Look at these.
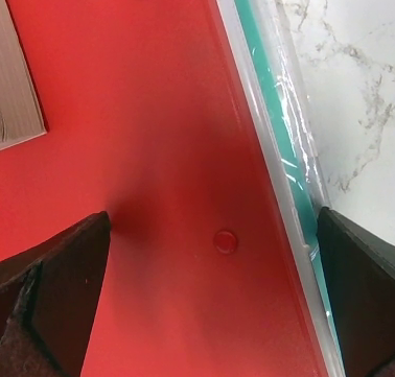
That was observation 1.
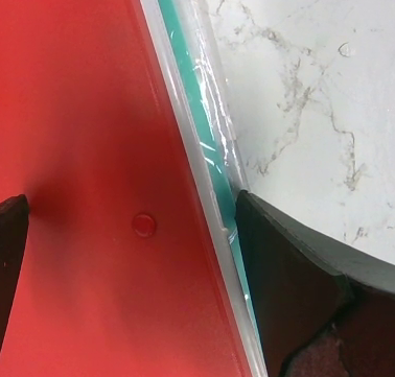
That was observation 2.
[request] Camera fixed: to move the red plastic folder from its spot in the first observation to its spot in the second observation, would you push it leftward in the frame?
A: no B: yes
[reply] B
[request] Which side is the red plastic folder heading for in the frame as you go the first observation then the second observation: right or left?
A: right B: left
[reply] B
